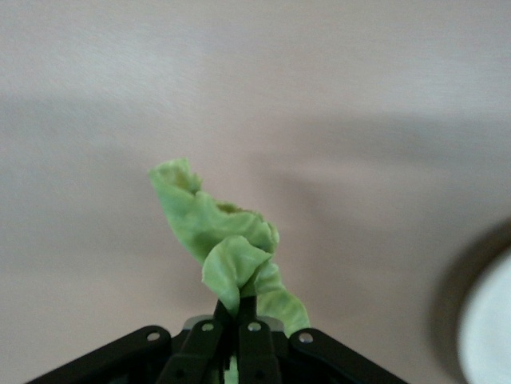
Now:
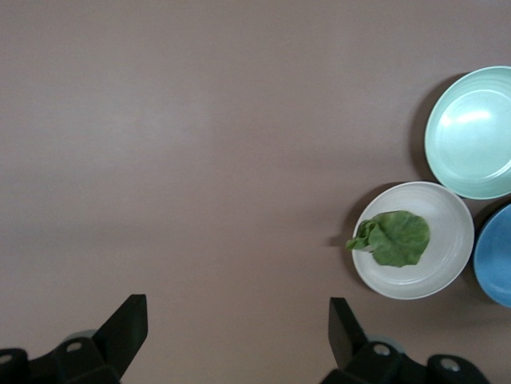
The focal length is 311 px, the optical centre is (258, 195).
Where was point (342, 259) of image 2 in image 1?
[427, 332]
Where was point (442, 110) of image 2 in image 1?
out of view
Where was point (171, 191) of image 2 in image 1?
[108, 166]
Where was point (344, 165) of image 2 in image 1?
[478, 154]
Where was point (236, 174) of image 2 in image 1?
[245, 145]
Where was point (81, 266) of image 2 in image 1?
out of view
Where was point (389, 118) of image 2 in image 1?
out of view
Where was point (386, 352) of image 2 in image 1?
on the gripper
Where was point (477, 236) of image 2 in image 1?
out of view
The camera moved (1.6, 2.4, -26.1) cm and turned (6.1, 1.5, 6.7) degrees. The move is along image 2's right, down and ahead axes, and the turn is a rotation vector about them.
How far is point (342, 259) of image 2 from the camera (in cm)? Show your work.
In image 1: (427, 332)
Lens distortion: small
Without the rotation = (427, 332) rotated by (-6.1, -1.5, -6.7) degrees = (442, 350)
Shift in x = 442 - 342 = 100 px
Pixels from centre = 442 - 258 = 184 px
Depth = (focal length · move right - pixels from centre · move ahead) / shift = (311 · 1.6 - 184 · (-26.1)) / 100 = (497.6 - (-4802.4)) / 100 = 5300 / 100 = 53.0 cm
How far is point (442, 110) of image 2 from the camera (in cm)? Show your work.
In image 1: out of view, so can't triangulate
Estimated depth ≈ 46.8 cm
